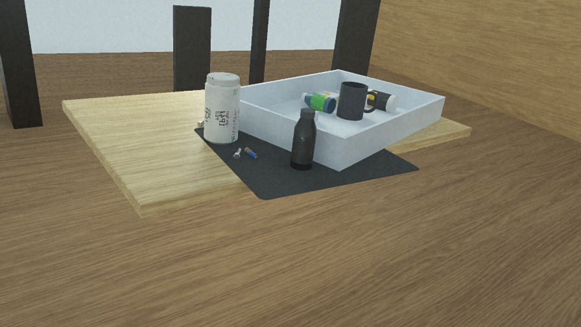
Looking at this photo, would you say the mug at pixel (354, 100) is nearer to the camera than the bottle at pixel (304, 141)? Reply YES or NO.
NO.
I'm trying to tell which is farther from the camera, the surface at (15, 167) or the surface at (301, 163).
surface at (15, 167)
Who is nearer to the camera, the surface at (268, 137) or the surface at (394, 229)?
surface at (268, 137)
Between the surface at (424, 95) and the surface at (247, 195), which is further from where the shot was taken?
surface at (247, 195)
